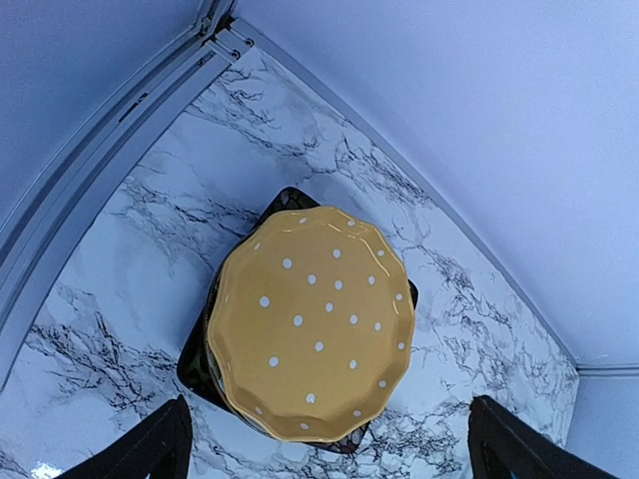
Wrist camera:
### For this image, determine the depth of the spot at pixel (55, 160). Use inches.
9

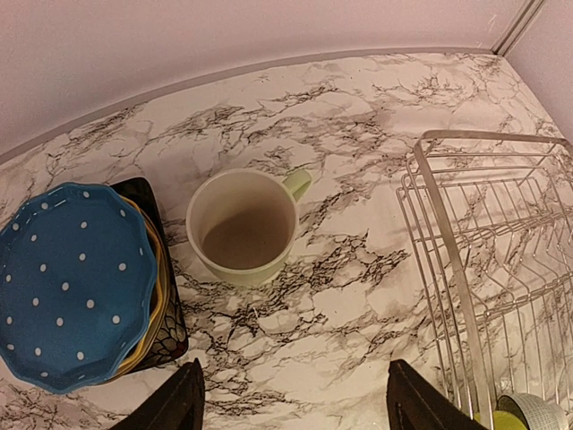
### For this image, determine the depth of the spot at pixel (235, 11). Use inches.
13

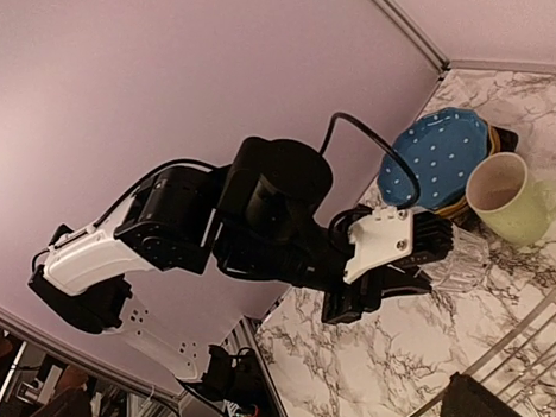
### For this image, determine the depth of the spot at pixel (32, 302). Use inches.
30

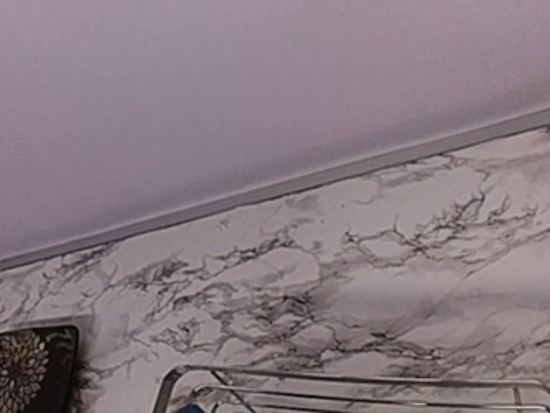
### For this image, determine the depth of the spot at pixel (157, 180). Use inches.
28

